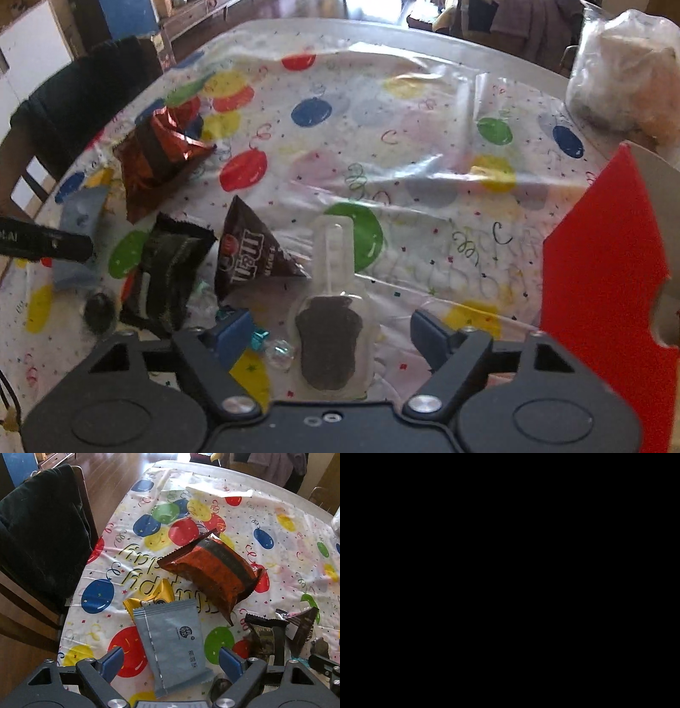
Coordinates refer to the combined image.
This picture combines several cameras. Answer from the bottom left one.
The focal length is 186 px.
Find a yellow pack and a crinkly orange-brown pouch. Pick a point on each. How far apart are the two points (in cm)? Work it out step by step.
Yellow pack: pixel (154, 596), depth: about 19.8 cm
Crinkly orange-brown pouch: pixel (210, 571), depth: about 17.9 cm
Offset in the image plane: about 6.2 cm
Depth offset = 19.8 - 17.9 = 1.9 cm
Distance = sqrt(offset in the image plane^2 + depth offset^2) = sqrt(6.2^2 + 1.9^2) = 6.5 cm
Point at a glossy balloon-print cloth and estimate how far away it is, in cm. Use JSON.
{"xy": [284, 539], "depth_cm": 28.0}
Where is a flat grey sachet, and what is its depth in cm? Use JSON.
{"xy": [174, 645], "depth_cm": 16.6}
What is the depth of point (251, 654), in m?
0.181
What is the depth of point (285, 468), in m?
1.106
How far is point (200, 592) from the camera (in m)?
0.217
